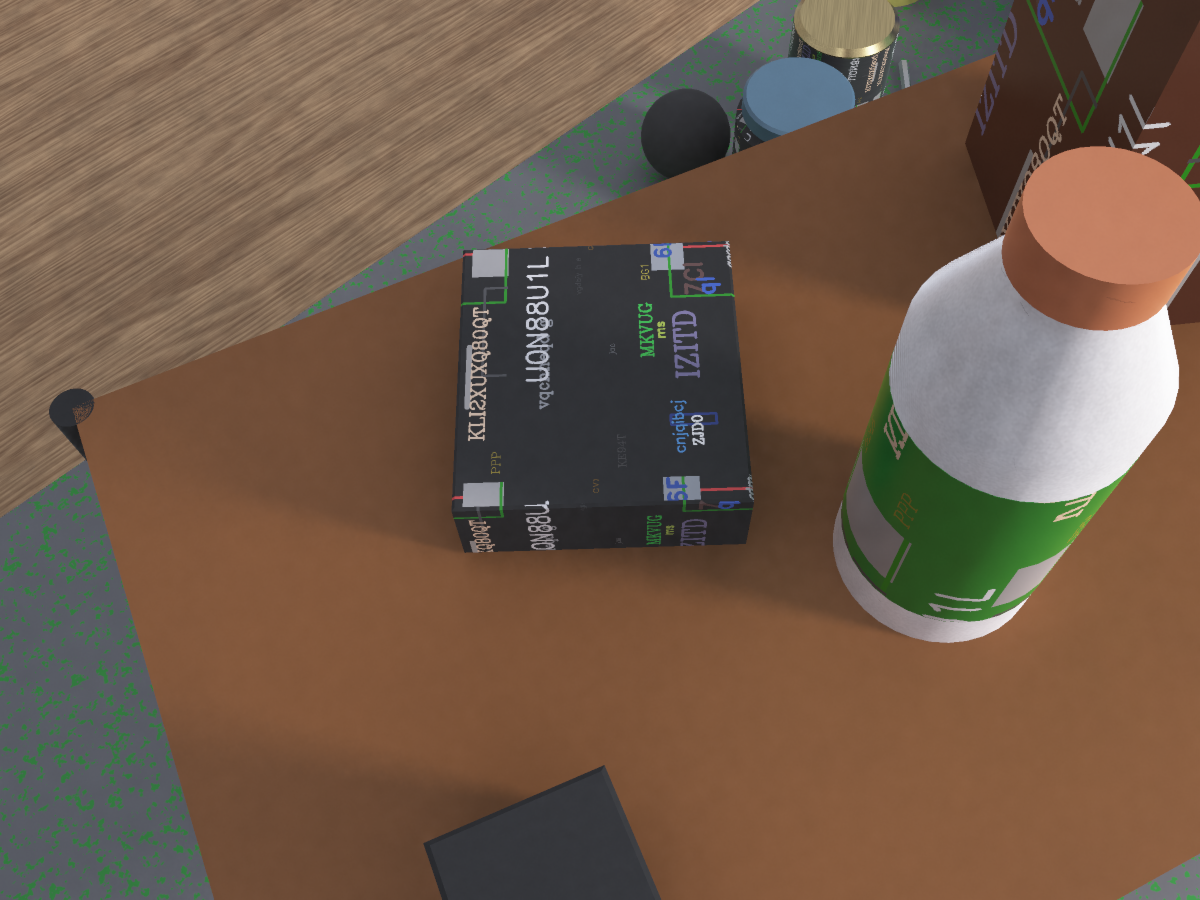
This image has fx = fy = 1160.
- the bottle or the ball in front: bottle
- the box at (600, 399) - width (m): 0.077
